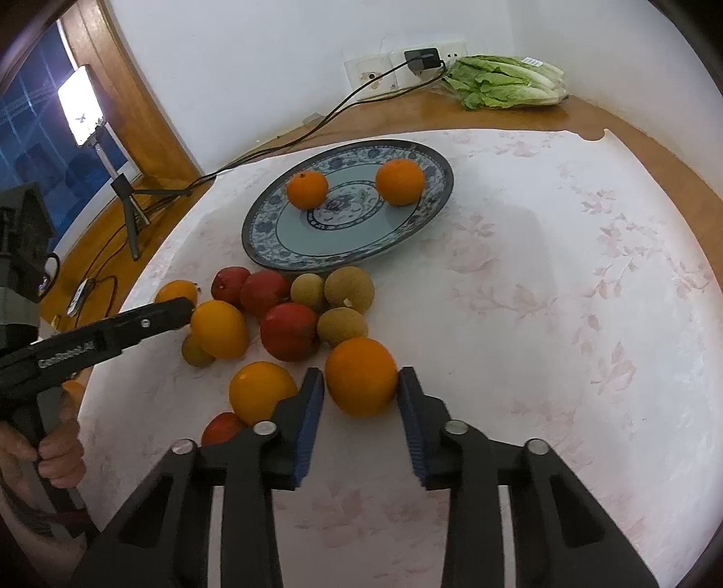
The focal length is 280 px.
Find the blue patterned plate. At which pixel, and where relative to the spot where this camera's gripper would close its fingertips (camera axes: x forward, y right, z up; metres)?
[272,235], offset (0.090, -0.075, 0.094)

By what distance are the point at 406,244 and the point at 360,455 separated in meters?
0.130

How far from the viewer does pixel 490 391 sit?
0.115 m

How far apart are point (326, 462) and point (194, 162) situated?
1.809 ft

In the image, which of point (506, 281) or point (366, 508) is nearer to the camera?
point (366, 508)

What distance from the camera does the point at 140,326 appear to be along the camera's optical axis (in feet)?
0.406

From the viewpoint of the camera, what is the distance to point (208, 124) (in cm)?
37.6

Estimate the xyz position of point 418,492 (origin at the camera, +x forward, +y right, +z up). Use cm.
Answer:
(9.9, 2.5, -8.1)

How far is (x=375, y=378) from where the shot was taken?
0.348 feet

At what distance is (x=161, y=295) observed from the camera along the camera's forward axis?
0.160 m

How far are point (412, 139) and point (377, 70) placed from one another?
27.9 cm

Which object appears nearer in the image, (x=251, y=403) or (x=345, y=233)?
(x=251, y=403)

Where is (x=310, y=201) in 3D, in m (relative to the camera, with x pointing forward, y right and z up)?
(0.216, -0.042, 0.084)

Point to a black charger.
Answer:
[422,58]

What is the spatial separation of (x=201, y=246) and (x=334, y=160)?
6.71 inches

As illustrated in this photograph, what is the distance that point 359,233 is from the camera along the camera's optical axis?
0.192m

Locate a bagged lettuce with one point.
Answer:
[505,83]

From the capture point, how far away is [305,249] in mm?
198

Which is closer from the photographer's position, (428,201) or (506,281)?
(506,281)

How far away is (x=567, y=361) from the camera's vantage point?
109mm

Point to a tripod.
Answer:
(121,185)
